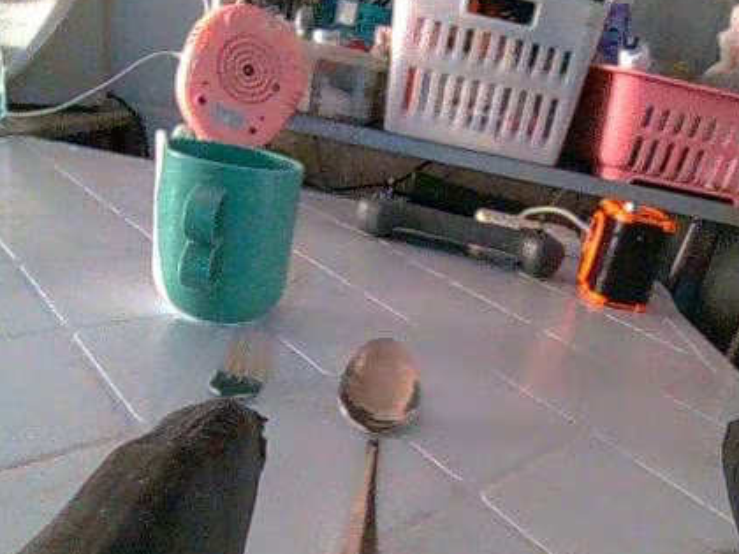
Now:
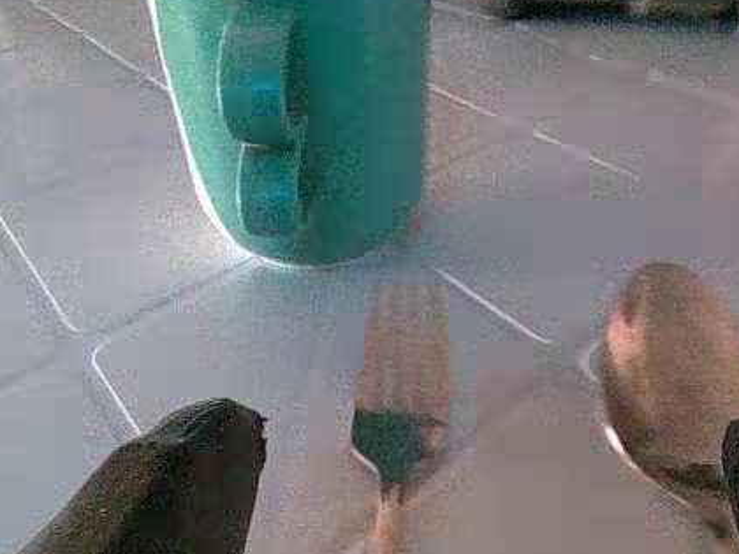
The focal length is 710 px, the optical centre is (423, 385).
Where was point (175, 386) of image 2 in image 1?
[121, 352]
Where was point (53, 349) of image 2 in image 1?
[53, 327]
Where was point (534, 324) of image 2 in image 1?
[323, 366]
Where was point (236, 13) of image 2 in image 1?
[200, 185]
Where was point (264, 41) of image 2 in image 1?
[210, 199]
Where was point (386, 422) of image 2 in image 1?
[230, 383]
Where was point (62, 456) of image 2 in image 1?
[56, 365]
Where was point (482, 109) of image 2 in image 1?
[338, 277]
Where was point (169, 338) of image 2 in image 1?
[121, 335]
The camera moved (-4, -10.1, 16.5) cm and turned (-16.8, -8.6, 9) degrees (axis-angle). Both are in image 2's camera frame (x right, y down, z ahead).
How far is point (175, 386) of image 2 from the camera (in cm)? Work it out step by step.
Match in image 1: (121, 352)
Lens distortion: small
With the camera's turn undone = (121, 352) rotated by (16.8, 8.6, -9) degrees = (212, 183)
Parallax in y = 183 - 386 = -203 px
Pixels from centre = 183 - 385 = -202 px
Depth = (focal length × move down - pixels from centre × move ahead) / parallax = (710 × (-10.1) - (-202) × 16.5) / (-203) = (-7171 - (-3333)) / (-203) = -3838 / (-203) = 18.9 cm
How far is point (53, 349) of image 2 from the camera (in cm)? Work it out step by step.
Match in image 1: (53, 327)
Lens distortion: small
With the camera's turn undone = (53, 327) rotated by (16.8, 8.6, -9) degrees = (143, 170)
Parallax in y = 170 - 349 = -179 px
Pixels from centre = 170 - 385 = -215 px
Depth = (focal length × move down - pixels from centre × move ahead) / parallax = (710 × (-10.1) - (-215) × 16.5) / (-179) = (-7171 - (-3547.5)) / (-179) = -3623.5 / (-179) = 20.2 cm
